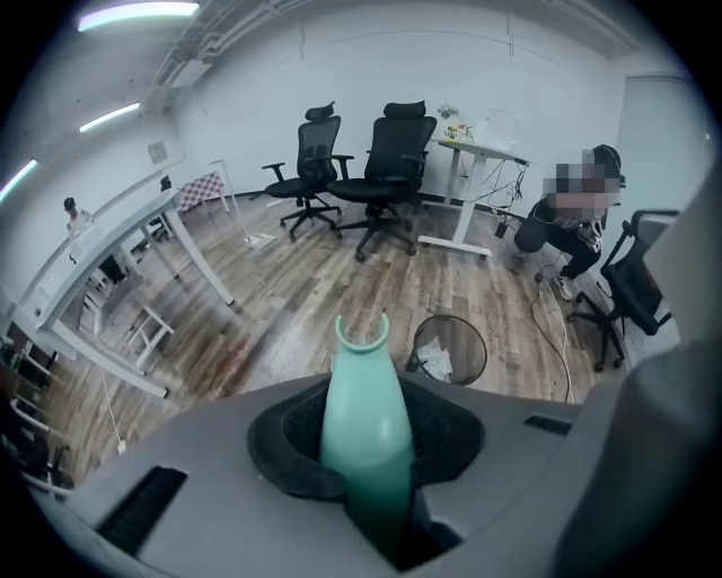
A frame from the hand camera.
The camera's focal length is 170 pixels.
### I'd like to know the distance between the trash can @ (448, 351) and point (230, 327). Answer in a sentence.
That's roughly 118 cm.

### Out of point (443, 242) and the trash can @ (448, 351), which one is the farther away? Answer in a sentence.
I'd go with point (443, 242).

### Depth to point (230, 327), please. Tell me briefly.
Close to 85 cm.

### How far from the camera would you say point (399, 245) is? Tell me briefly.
Estimated at 132 cm.

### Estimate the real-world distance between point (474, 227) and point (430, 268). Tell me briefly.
Estimated: 99 cm.

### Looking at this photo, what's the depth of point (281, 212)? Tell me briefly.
Estimated at 200 cm.

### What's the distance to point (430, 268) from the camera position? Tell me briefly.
Close to 112 cm.

